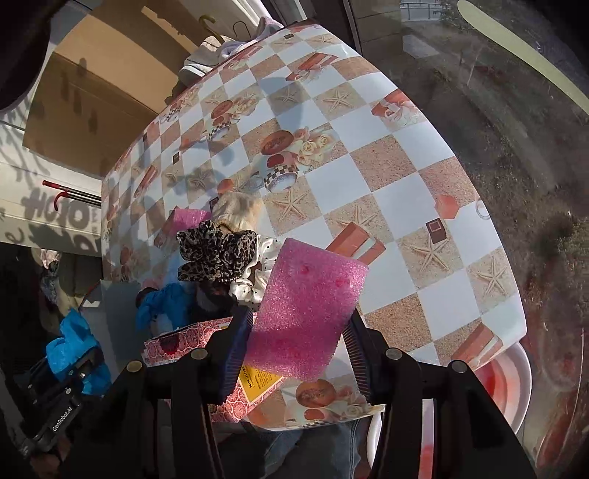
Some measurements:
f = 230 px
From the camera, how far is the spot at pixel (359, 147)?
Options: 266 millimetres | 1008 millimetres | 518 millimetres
266 millimetres
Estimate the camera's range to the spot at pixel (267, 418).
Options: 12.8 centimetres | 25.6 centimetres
25.6 centimetres
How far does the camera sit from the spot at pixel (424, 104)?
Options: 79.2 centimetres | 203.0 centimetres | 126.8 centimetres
79.2 centimetres
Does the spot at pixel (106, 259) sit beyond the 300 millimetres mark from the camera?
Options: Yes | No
Yes
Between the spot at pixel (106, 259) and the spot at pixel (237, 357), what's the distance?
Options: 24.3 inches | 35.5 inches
24.3 inches
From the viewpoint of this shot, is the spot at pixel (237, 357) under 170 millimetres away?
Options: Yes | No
Yes
